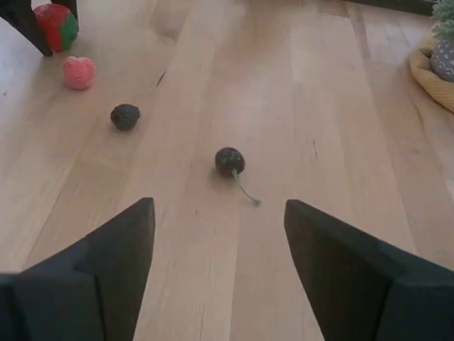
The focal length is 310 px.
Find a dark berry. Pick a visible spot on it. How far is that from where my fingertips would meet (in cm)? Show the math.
Where the fingertips would meet: at (219, 220), depth ≈ 10.9 cm
Dark berry: at (125, 113), depth ≈ 27.1 cm
Ahead = object depth - fingertip depth = 27.1 - 10.9 = 16.2 cm
Right of the fingertips ≈ -6.8 cm
Down from the fingertips ≈ -6.7 cm
Distance = √(ahead² + right² + down²) = √(16.2² + (-6.8)² + (-6.7)²) = 18.8 cm
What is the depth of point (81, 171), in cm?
25.2
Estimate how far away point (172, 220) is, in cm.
23.3
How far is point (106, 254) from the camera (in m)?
0.067
